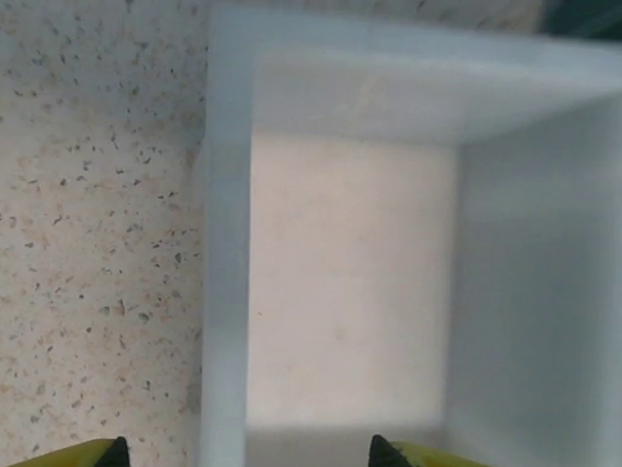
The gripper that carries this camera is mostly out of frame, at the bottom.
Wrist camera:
### How long is a straight line from the fingertips to the white container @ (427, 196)?
152 mm in a straight line.

